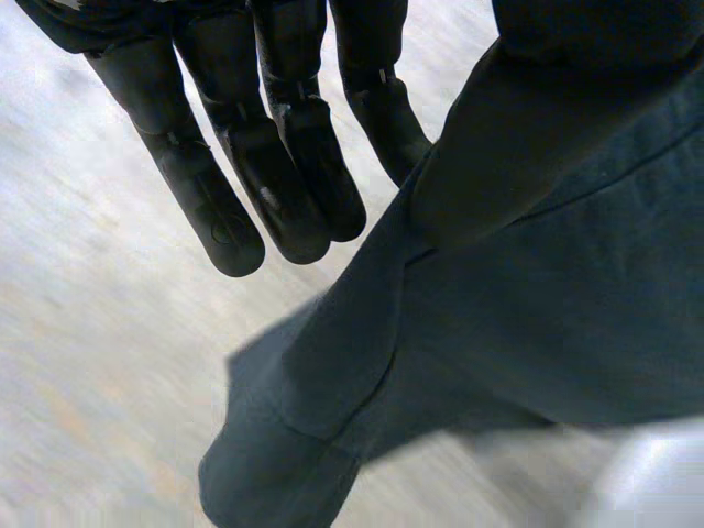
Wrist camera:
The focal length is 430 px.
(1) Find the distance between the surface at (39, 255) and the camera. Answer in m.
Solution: 0.631 meters
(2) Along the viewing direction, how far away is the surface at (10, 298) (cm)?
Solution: 61.1 centimeters
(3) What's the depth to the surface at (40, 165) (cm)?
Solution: 66.9 centimeters
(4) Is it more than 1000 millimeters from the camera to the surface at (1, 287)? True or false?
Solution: false
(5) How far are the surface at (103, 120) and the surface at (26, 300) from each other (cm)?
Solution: 30.8 centimeters
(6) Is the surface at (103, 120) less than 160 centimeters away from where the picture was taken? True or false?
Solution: true
